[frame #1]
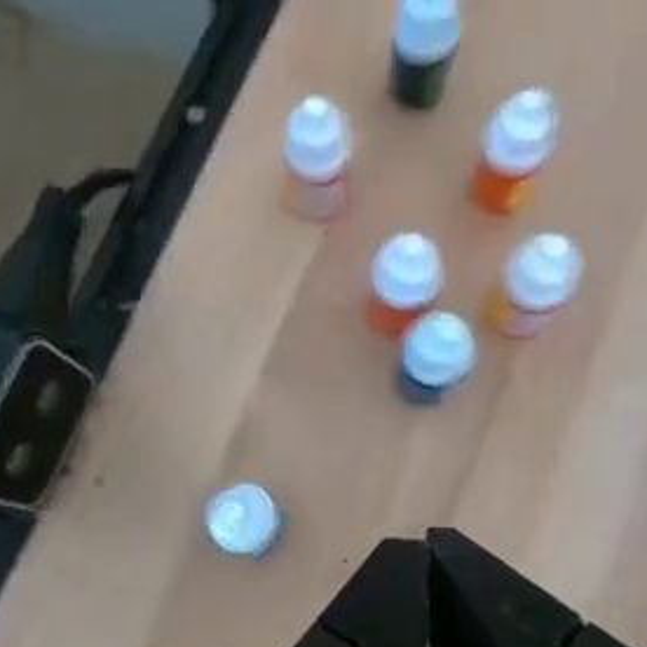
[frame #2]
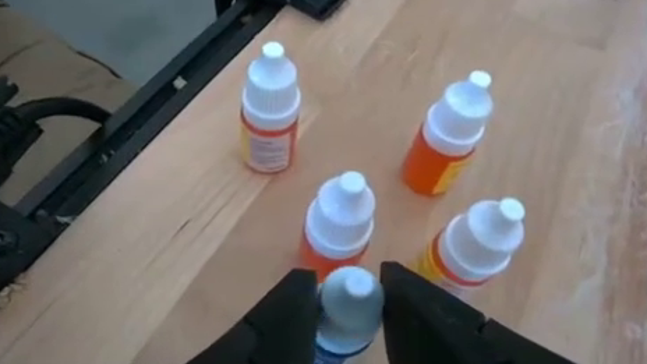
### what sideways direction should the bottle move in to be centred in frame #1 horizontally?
left

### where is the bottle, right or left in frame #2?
right

